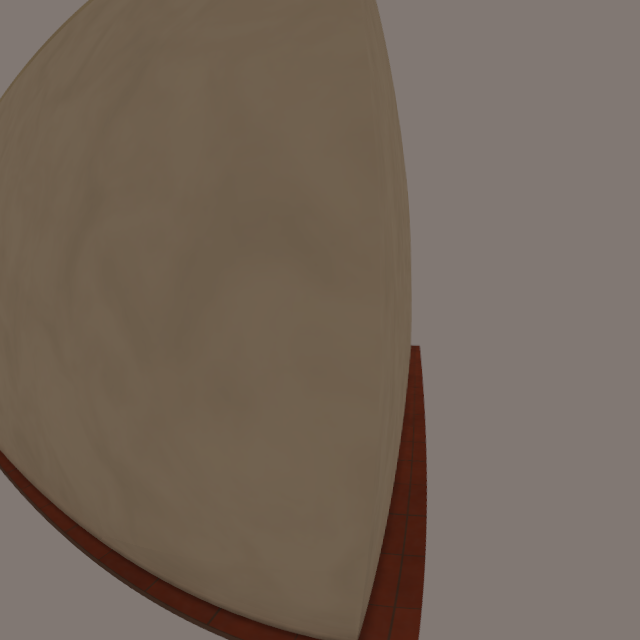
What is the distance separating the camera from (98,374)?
813mm

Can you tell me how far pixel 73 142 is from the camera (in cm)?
82.3

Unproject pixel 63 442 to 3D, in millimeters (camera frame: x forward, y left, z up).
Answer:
(957, 1069, -510)

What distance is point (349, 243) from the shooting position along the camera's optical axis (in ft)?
1.85

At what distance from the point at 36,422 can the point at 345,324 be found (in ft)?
5.11

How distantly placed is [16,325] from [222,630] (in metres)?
1.56

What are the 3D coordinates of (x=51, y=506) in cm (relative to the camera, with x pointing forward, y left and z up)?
(109.9, 148.5, -103.2)

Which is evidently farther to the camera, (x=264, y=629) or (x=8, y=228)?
(x=8, y=228)

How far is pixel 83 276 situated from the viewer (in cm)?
80.7

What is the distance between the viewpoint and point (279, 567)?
2.222 feet

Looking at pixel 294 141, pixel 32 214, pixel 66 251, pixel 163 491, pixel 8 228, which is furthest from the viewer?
pixel 8 228

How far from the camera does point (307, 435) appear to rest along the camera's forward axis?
2.024 feet

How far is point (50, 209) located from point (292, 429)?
1.22 meters

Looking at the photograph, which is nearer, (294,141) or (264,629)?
(294,141)

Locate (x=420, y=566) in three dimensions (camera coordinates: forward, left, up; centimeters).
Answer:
(100.0, -41.7, -102.2)

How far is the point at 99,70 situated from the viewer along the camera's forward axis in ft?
2.56

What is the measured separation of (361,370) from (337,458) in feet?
0.64

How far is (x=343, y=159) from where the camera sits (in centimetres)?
55.3

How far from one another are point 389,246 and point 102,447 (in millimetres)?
1106

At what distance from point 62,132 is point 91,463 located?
133.7 cm

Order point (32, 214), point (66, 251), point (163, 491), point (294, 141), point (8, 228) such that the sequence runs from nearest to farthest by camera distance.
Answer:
1. point (294, 141)
2. point (163, 491)
3. point (66, 251)
4. point (32, 214)
5. point (8, 228)

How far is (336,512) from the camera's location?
0.61m

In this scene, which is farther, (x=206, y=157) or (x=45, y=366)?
(x=45, y=366)
